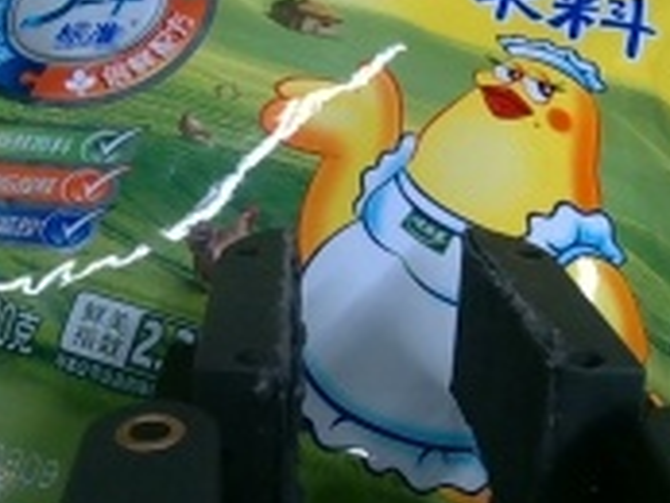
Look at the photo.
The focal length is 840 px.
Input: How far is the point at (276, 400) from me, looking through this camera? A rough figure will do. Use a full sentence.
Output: The range from the camera to the point at (276, 400) is 3 inches.
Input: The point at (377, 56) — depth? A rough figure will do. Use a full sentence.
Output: The point at (377, 56) has a depth from the camera of 5 inches.
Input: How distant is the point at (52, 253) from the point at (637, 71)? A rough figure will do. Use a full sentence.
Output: A straight line from the point at (637, 71) to the point at (52, 253) would be 4 inches long.
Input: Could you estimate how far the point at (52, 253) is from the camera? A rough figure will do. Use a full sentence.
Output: Measured from the camera, the point at (52, 253) is 5 inches away.
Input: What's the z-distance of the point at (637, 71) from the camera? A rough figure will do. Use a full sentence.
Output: Along the camera's viewing axis, the point at (637, 71) is 6 inches out.
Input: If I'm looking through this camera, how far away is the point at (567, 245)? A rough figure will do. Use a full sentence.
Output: The point at (567, 245) appears at a camera distance of 5 inches.
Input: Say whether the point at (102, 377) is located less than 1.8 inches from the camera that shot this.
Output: No
